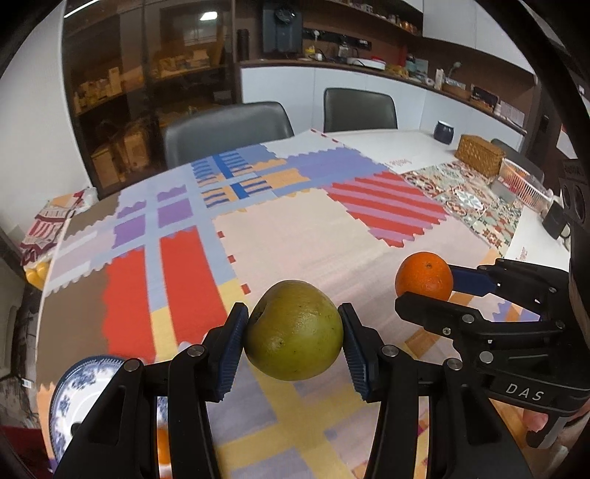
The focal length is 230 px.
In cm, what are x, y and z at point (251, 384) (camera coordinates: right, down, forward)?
(-3.6, 11.7, 17.1)

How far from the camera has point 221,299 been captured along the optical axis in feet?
0.762

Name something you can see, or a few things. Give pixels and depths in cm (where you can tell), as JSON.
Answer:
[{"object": "blue-and-white plate", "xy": [79, 387]}, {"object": "green pear-like fruit", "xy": [294, 331], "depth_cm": 8.8}, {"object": "patchwork-cloth worktop", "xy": [313, 240], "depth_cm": 29.8}, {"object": "orange mandarin", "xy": [424, 276], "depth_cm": 12.5}]

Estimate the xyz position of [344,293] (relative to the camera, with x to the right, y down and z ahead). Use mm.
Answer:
(57, 47, 240)

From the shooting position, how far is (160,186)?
1.348 feet

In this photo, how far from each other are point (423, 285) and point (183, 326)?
0.219 meters

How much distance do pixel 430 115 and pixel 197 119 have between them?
190.8cm

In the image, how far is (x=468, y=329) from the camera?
8.0 cm

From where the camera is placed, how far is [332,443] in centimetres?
13.3

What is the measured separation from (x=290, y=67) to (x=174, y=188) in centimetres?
91.1

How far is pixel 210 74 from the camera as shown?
33.25 inches

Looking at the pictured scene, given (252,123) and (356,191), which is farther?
(252,123)

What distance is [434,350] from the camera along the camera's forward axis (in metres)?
0.186

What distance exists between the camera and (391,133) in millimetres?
713

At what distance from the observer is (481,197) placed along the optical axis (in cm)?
42.6

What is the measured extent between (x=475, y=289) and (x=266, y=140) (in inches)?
24.28

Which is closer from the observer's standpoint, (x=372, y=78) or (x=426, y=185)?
(x=426, y=185)

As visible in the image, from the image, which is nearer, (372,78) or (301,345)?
(301,345)
